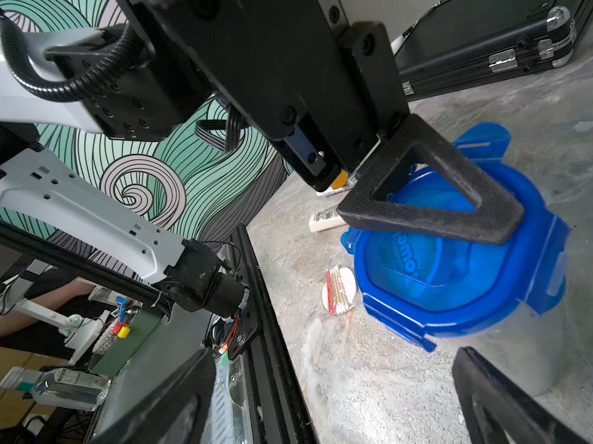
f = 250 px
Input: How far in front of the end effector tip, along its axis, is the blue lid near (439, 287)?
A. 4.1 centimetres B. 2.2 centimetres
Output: B
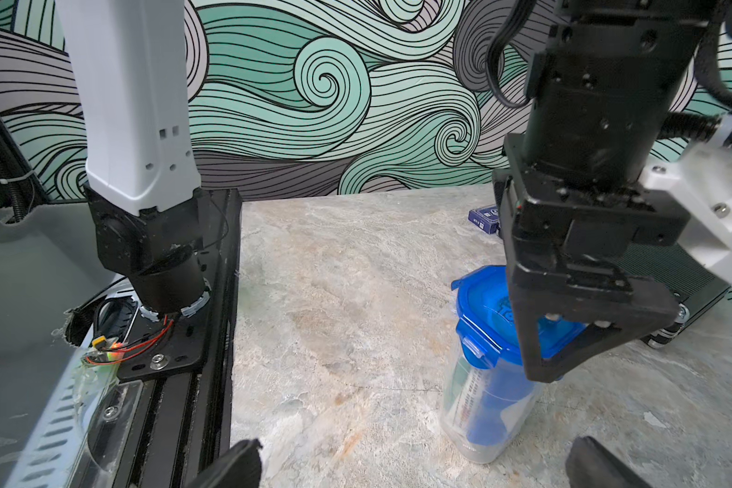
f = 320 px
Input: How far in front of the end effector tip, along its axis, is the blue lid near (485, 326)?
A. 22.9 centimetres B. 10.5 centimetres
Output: B
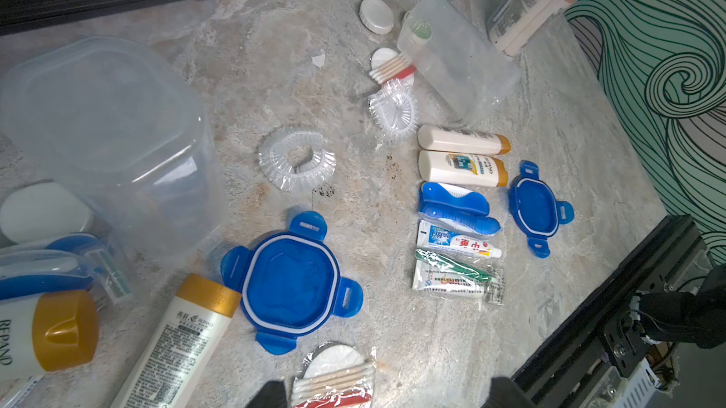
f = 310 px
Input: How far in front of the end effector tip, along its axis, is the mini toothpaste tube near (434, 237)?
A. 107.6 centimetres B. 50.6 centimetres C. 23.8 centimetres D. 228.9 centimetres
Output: C
